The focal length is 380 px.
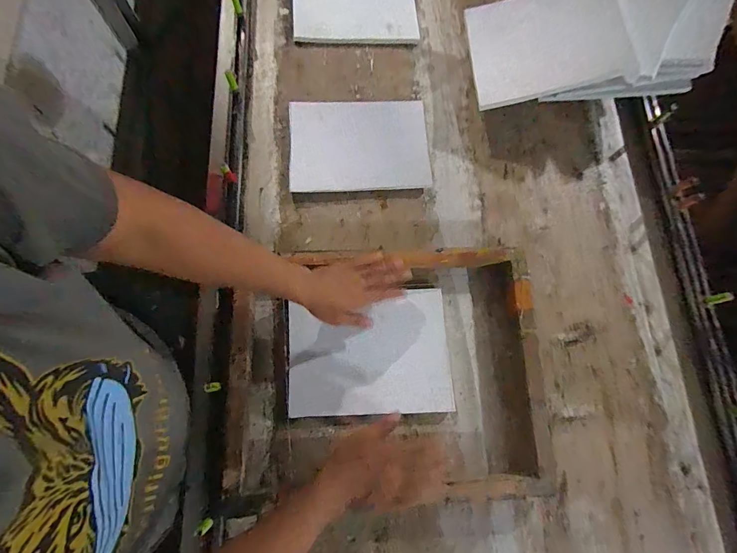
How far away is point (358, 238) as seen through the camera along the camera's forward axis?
71.4 centimetres

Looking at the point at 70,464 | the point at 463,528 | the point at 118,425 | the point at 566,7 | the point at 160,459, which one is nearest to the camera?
the point at 70,464

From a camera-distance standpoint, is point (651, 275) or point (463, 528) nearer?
point (463, 528)

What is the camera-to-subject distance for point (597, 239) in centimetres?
72.1

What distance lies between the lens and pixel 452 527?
0.602 metres

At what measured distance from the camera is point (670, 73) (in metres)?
0.669

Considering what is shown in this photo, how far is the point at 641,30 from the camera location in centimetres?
65.9

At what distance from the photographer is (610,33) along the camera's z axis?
668 mm

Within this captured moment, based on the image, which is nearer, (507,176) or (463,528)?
(463,528)

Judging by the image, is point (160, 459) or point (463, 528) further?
point (463, 528)

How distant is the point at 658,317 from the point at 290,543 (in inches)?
27.90

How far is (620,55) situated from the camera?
0.657 m

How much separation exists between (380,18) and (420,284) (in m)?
0.572

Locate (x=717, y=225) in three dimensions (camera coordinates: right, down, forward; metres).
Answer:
(0.934, -0.137, 1.013)

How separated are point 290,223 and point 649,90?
28.23 inches

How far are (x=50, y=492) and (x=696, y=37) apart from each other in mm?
1014

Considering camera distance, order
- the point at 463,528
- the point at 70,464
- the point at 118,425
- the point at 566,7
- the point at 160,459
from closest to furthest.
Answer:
the point at 70,464, the point at 118,425, the point at 160,459, the point at 463,528, the point at 566,7

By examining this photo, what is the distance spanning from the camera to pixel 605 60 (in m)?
0.661

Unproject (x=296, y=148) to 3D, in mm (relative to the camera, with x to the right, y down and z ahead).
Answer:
(-141, -249, 736)

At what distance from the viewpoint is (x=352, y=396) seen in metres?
0.631

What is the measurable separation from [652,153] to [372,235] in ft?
1.983

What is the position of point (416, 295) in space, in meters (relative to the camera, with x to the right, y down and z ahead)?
(0.085, 0.034, 0.668)

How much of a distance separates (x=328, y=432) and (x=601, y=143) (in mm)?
771
